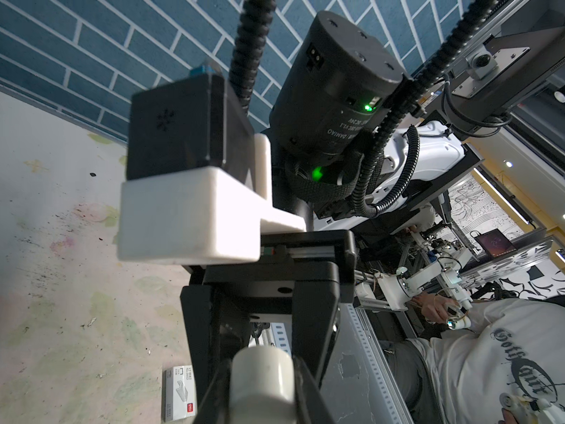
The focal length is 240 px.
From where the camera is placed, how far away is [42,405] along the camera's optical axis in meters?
0.196

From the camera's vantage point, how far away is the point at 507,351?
98.3cm

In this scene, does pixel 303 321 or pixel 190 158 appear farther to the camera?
pixel 303 321

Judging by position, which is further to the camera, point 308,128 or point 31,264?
point 31,264

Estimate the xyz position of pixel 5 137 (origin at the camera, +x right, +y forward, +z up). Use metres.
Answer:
(-0.387, 0.306, 0.099)

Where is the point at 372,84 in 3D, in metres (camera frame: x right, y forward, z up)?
(0.040, 0.117, 0.053)

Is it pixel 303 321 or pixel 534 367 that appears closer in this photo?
pixel 303 321

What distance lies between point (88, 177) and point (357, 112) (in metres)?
0.423

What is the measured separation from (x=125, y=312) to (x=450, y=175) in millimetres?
469

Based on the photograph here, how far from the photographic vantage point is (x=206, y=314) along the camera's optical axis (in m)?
0.115

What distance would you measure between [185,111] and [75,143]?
467 mm

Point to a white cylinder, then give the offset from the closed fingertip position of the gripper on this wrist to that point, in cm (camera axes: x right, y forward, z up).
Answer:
(262, 370), offset (0.3, -1.4, 0.9)

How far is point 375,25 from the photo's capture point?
0.490 meters

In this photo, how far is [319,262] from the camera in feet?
0.377

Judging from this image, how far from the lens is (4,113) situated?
12.79 inches

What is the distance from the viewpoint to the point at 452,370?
3.350 feet

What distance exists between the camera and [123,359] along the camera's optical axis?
0.263 metres

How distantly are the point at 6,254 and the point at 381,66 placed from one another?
39.2 cm
